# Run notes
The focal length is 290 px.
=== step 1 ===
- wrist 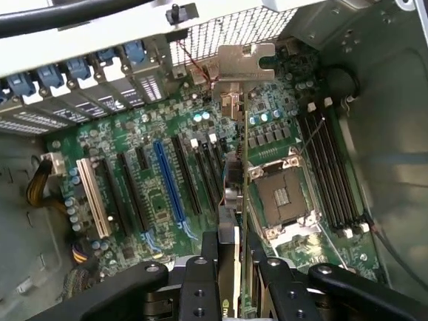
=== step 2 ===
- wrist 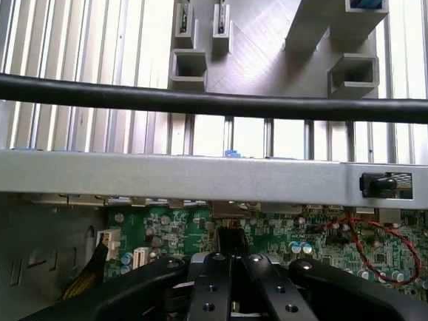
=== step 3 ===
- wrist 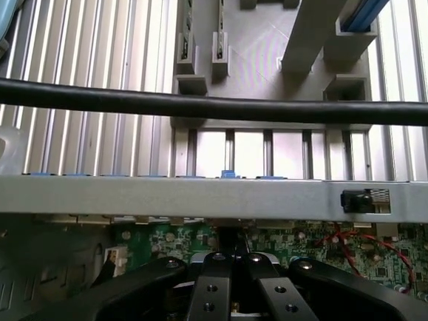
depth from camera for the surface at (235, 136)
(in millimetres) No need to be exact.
From the lens, the surface at (235, 136) is about 304 millimeters away.

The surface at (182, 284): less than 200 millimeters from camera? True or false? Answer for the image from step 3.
true

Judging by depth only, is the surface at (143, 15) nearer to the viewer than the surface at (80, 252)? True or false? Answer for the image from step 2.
false

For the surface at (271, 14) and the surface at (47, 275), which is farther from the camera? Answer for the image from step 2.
Between the surface at (271, 14) and the surface at (47, 275), the greater distance from the camera belongs to the surface at (271, 14).

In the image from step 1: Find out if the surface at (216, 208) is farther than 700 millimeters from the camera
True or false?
false

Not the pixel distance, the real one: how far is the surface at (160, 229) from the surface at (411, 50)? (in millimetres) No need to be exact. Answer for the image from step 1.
The distance separating the surface at (160, 229) and the surface at (411, 50) is roughly 275 millimeters.

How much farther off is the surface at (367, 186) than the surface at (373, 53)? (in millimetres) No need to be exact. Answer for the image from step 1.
The surface at (367, 186) sits deeper in the scene than the surface at (373, 53), by 69 millimeters.

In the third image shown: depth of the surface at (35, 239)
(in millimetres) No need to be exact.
The picture puts the surface at (35, 239) at a depth of 169 millimeters.

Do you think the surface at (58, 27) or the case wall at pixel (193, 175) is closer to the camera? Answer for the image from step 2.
Of the case wall at pixel (193, 175) and the surface at (58, 27), the one nearer the lens is the case wall at pixel (193, 175).

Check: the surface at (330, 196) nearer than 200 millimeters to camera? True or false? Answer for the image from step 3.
true

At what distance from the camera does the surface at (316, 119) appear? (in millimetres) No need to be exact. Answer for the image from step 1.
The surface at (316, 119) appears at a camera distance of 335 millimeters.

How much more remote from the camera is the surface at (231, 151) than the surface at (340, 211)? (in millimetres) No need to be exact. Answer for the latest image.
The front-to-back separation from the surface at (340, 211) back to the surface at (231, 151) is 182 millimeters.

